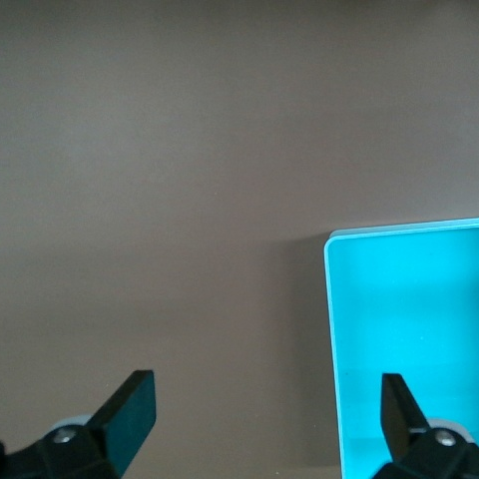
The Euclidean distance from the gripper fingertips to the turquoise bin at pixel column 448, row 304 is 39.6 centimetres.
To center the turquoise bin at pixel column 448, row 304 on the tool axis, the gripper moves 21.1 centimetres right and 6.2 centimetres down.
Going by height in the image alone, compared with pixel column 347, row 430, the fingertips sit higher.
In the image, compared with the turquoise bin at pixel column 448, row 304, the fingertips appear lower.
